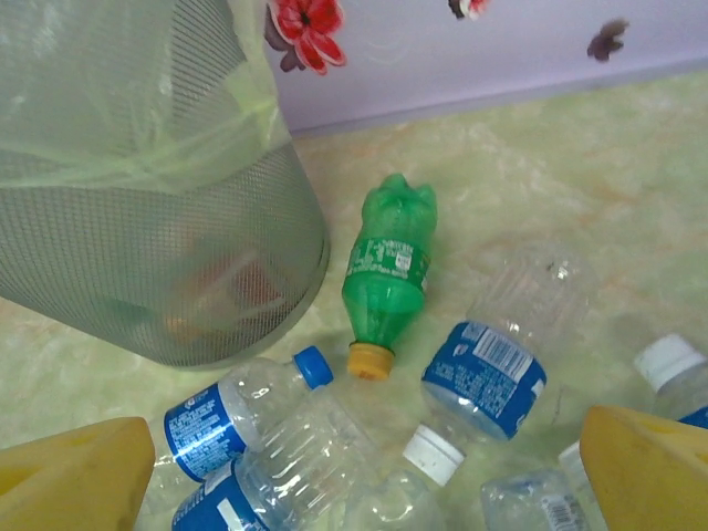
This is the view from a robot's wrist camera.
| real distance the bin at 133,221 to the green bottle at 387,260 (centimeters) | 16 |
| distant one of the bin at 133,221, the green bottle at 387,260 | green bottle |
| measured distance point 209,447 to point 669,232 (centimeters) | 36 |
| point 112,123-to-point 385,92 depth gap (centimeters) | 31 |
| farther item, point 309,64 vs point 209,447 | point 309,64 |
| point 654,111 observed depth (centimeters) | 38 |
| point 229,186 observed depth (centimeters) | 25 |
